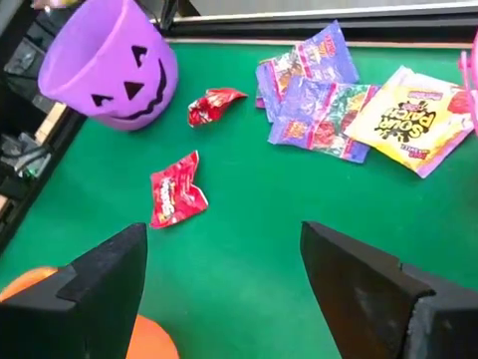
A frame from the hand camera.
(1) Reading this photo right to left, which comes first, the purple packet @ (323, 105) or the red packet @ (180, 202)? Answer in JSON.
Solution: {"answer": "the purple packet"}
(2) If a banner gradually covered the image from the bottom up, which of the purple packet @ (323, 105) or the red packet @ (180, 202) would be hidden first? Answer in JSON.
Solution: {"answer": "the red packet"}
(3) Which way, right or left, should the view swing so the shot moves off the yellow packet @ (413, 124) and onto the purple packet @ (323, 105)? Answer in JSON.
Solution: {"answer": "left"}
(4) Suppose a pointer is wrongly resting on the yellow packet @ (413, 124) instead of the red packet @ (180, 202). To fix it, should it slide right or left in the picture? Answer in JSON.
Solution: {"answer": "left"}
